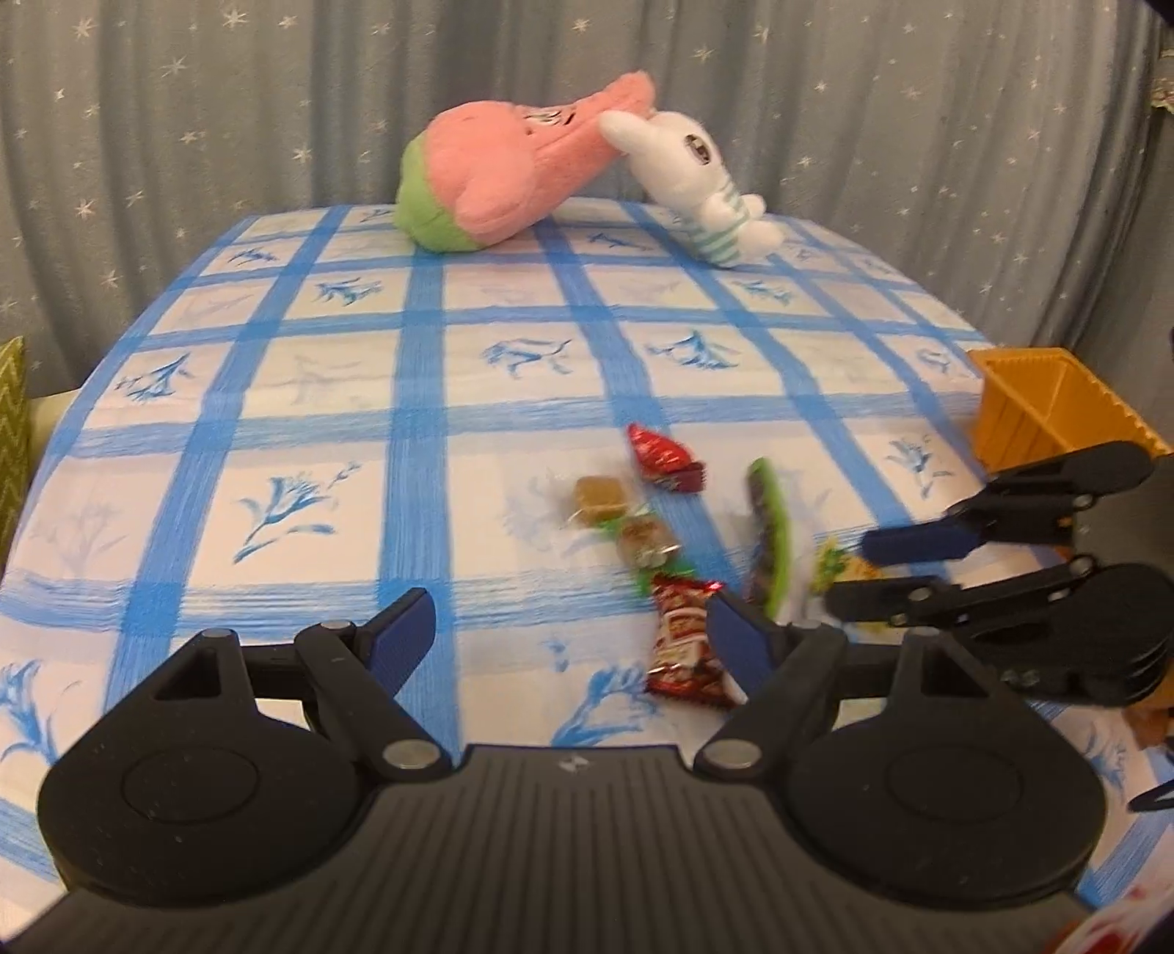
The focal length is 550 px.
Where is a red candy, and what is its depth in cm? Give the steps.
Pixel: (666, 465)
Edges: (633, 448), (704, 479)
Size in the image = √((704 − 633)² + (479 − 448)²) = 77 px
Actual size ≈ 3.5 cm
Distance from the camera = focal length × actual size ÷ size in the image = 550 × 3.5 ÷ 77 = 25.0 cm
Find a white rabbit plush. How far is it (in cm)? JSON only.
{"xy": [674, 157], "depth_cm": 38.4}
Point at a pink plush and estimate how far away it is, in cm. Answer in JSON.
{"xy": [499, 164], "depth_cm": 37.0}
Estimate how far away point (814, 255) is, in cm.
55.6
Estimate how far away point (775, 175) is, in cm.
69.8
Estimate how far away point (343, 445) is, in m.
0.251
